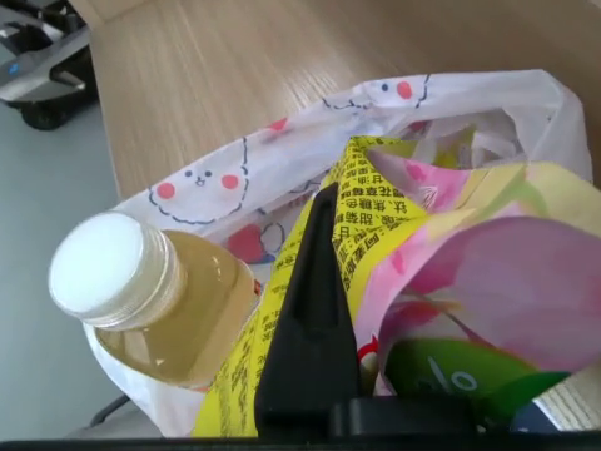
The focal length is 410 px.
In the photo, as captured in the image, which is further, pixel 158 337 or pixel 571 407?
pixel 571 407

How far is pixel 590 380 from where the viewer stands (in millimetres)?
244

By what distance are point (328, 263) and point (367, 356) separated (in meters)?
0.026

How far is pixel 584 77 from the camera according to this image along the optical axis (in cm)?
35.0

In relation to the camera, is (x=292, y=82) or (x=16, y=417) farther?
(x=16, y=417)

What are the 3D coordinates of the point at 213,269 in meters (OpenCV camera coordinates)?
(-0.036, 0.018, 0.173)

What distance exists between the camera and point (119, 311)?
5.51 inches

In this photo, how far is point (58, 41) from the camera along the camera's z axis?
150.3 centimetres

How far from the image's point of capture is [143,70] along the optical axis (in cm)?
49.1

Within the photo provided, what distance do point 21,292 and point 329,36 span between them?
1.307 m

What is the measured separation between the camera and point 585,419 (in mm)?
236

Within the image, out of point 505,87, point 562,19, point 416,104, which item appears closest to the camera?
point 505,87

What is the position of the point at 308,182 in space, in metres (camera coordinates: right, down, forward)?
(0.007, -0.035, 0.325)

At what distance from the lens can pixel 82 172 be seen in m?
1.495

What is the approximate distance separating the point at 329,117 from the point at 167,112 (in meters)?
0.210

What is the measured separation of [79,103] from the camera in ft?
5.240

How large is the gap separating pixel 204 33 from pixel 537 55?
373 millimetres

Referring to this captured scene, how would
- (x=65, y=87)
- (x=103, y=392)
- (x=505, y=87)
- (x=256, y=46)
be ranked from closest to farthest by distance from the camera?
(x=505, y=87) < (x=256, y=46) < (x=103, y=392) < (x=65, y=87)

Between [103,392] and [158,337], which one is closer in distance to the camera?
[158,337]

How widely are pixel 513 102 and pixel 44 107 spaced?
1726 mm

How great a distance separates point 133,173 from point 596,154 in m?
0.418

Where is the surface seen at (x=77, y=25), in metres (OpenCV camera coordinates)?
(-0.828, -0.742, 1.533)

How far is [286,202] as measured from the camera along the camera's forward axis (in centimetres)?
32.7
